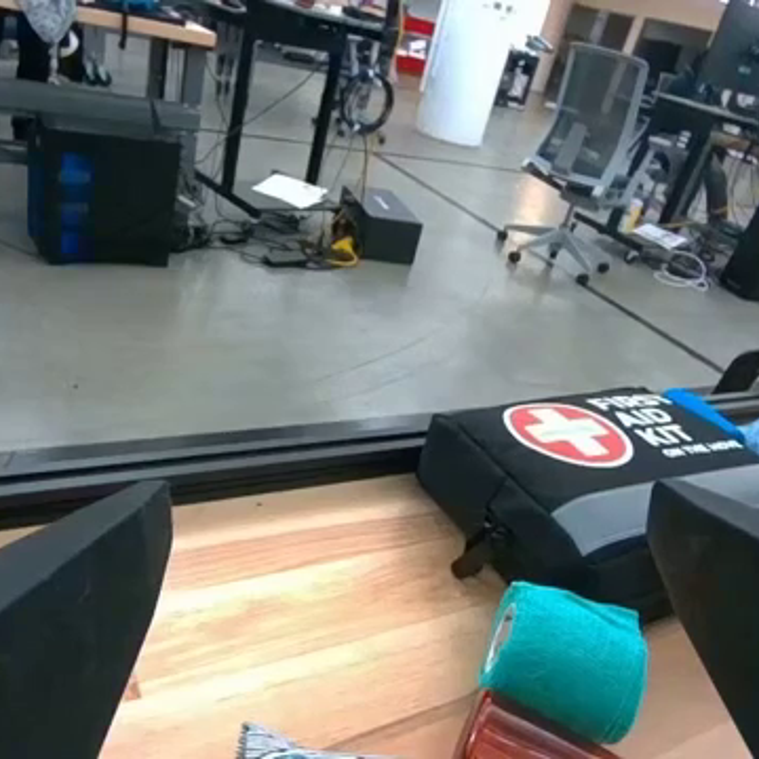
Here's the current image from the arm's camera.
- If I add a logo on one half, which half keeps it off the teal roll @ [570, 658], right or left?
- left
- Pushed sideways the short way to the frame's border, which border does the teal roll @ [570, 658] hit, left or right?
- right
